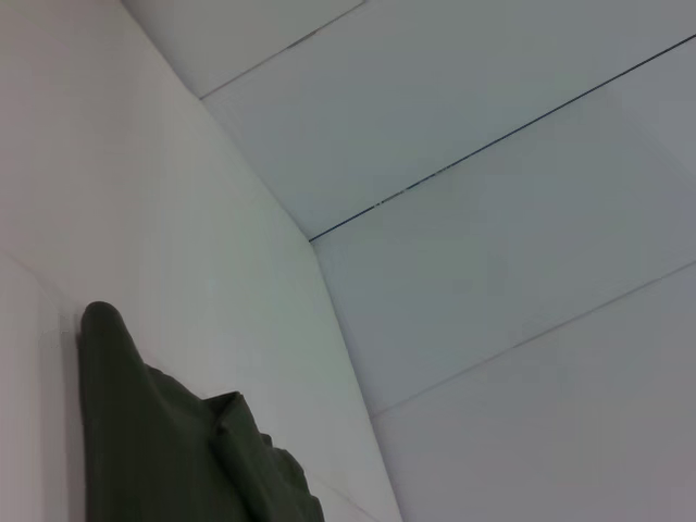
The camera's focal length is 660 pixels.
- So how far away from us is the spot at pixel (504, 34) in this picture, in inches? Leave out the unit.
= 40.5
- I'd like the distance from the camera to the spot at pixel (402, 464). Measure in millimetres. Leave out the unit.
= 984
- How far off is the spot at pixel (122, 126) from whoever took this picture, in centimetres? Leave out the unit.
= 63.4
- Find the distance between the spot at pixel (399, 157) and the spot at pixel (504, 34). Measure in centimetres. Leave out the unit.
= 25.9
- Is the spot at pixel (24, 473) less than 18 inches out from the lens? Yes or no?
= Yes
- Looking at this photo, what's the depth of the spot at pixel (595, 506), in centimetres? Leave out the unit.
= 84.0
